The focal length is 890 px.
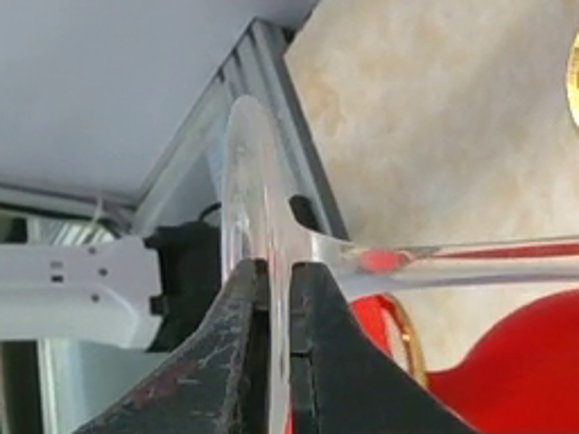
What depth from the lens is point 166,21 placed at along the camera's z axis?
82.5 centimetres

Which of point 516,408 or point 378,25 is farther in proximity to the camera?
point 378,25

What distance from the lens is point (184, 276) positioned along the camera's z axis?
606 millimetres

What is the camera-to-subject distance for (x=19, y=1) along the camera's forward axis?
30.14 inches

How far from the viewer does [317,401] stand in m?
0.085

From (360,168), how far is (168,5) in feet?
0.865

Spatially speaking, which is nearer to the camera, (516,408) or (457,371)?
(516,408)

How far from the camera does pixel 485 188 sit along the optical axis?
1.858ft

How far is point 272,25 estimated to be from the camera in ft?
2.785

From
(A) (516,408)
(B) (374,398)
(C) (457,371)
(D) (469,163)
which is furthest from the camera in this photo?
(D) (469,163)

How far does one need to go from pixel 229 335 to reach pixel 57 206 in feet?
2.920

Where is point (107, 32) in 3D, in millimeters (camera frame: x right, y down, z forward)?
(-169, -172, 817)

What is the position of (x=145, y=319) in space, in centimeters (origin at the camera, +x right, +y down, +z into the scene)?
(-9.3, 6.6, 58.7)

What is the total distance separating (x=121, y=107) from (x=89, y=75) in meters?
0.056

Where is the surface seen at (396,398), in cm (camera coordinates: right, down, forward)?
(1.0, 1.7, 8.6)

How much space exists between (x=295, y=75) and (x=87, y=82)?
0.716 feet

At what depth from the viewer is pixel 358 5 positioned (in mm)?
713

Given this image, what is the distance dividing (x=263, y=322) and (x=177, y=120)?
0.842 metres

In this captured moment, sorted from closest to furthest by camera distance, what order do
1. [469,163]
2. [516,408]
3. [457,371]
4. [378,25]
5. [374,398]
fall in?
1. [374,398]
2. [516,408]
3. [457,371]
4. [469,163]
5. [378,25]

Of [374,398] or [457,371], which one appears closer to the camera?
[374,398]

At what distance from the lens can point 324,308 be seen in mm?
112

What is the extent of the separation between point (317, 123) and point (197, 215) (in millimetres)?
206

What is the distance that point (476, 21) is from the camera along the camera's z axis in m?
0.594
